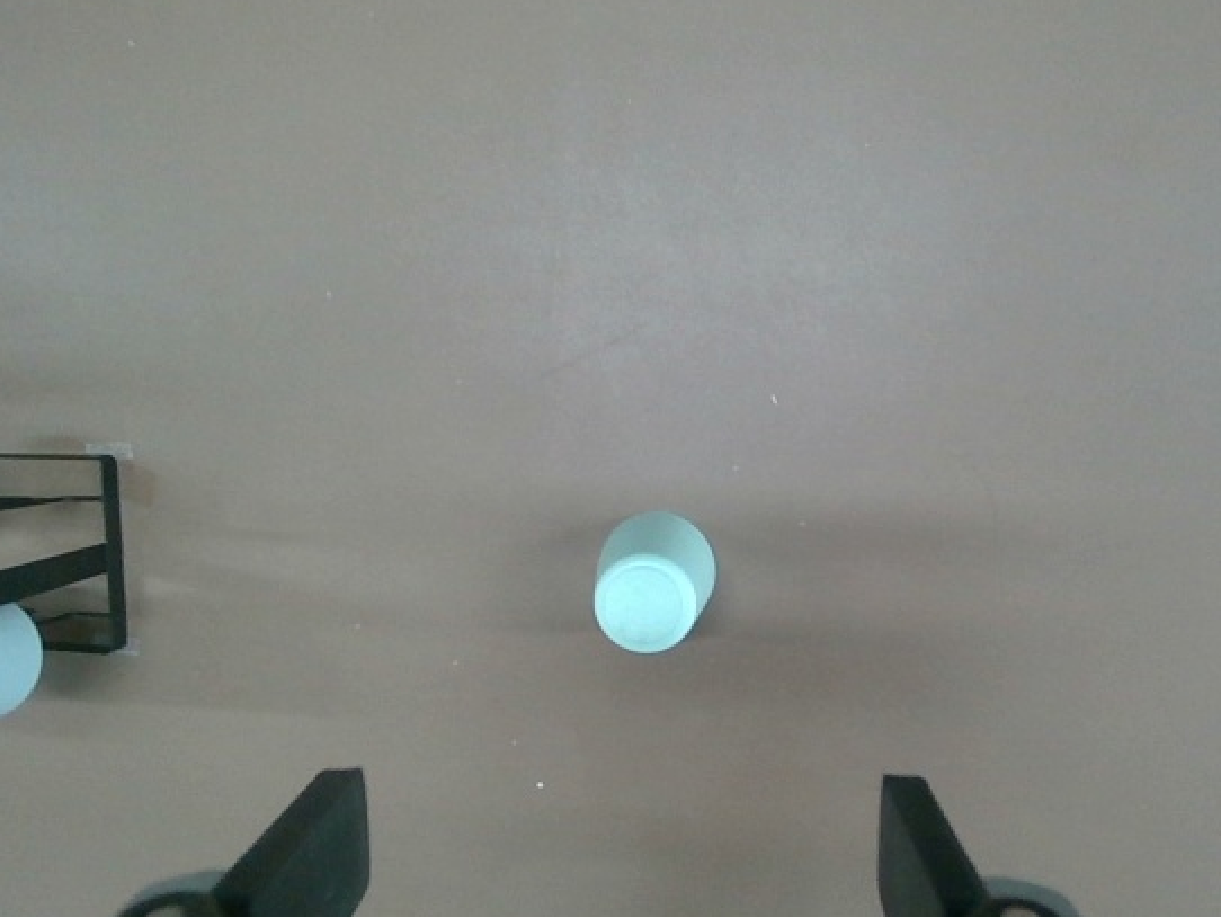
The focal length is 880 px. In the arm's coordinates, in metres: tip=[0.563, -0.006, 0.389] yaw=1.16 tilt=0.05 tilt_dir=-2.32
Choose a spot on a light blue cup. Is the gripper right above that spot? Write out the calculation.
Light blue cup: pixel (656, 559)
Going straight down, the gripper lands at: (699, 512)
Gap right in the image: about -0.021 m
Gap up in the image: about -0.015 m
Image right, in the arm's axes = (cos(yaw), sin(yaw)) = (cos(1.16), sin(1.16)) = (0.399, 0.917)
Image up, in the arm's axes = (-sin(yaw), cos(yaw)) = (-0.917, 0.399)
Move = gap right * image right + gap up * image up = -0.021 * (0.399, 0.917) + (-0.015) * (-0.917, 0.399) = (0.005, -0.025) m
Target = tip + move = (0.563, -0.006) + (0.005, -0.025) = (0.568, -0.031) m
Distance to move = sqrt(0.005^2 + (-0.025)^2) = 0.025 m
Lined up (within 0.02 m)? 0.025 >= 0.02, so no
